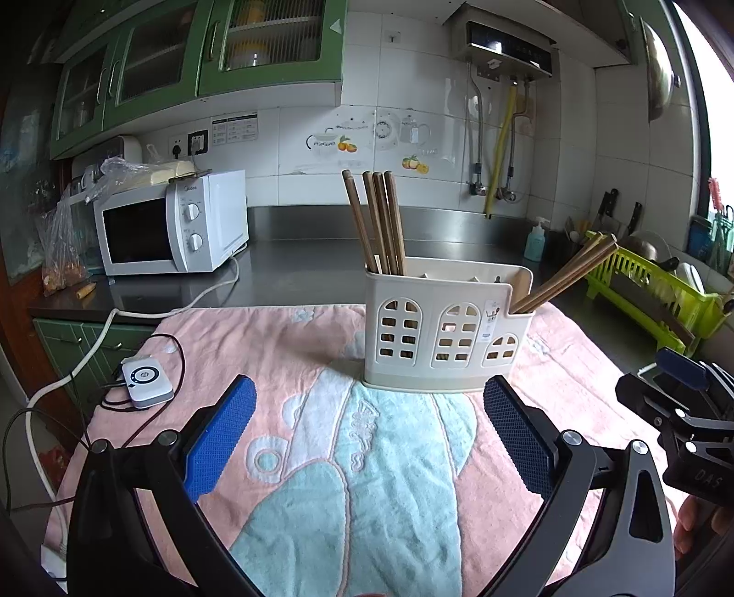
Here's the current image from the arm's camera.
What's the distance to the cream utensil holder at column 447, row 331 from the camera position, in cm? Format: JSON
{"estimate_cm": 28}

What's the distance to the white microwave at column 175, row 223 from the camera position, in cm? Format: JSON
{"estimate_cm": 54}

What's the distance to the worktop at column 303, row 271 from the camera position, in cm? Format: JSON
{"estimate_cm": 68}

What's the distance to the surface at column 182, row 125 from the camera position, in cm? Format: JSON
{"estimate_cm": 72}

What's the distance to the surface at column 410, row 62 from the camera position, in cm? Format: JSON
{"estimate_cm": 73}

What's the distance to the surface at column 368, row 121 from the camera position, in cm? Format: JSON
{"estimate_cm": 83}

